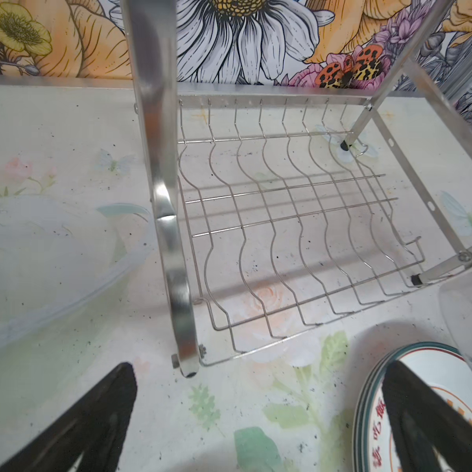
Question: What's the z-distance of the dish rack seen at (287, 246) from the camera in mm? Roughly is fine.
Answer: about 334 mm

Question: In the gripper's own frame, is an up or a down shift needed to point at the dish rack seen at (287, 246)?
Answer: down

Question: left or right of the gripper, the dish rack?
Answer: right

